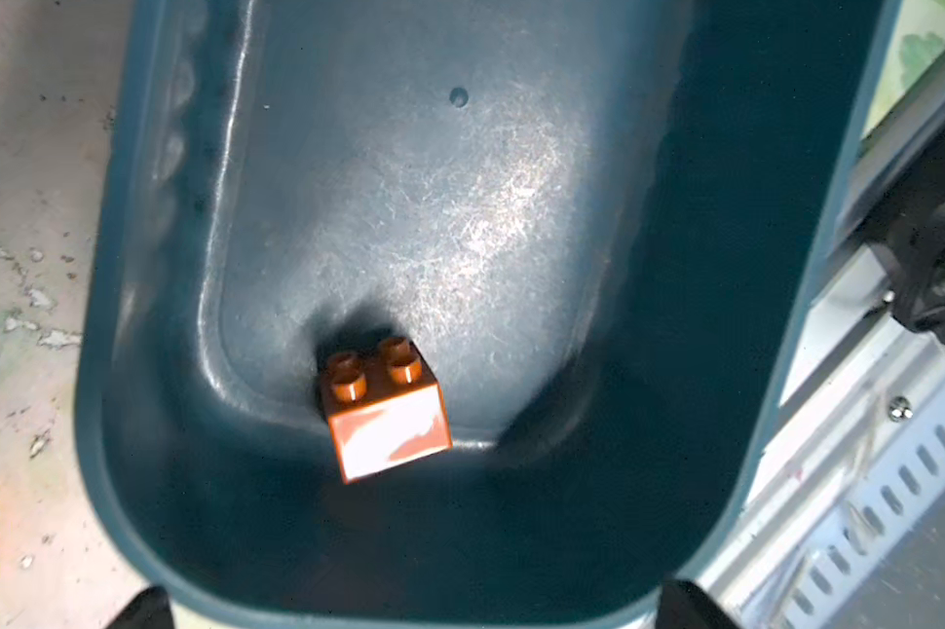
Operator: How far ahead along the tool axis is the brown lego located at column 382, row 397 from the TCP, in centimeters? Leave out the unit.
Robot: 7.3
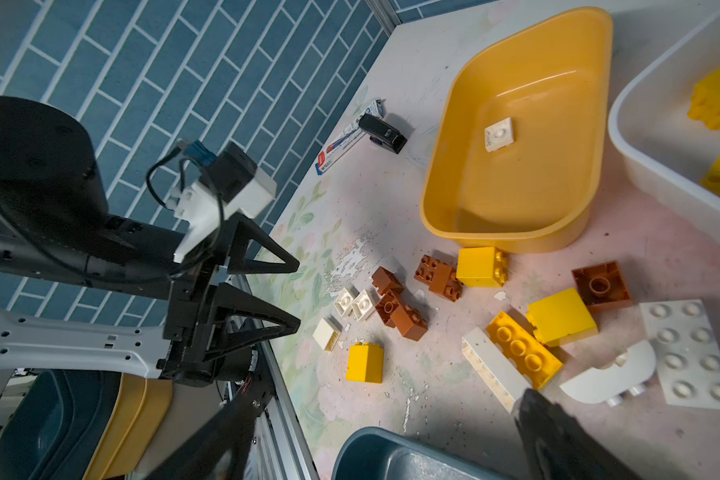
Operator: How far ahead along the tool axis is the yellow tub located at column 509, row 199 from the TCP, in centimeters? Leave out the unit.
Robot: 24.2
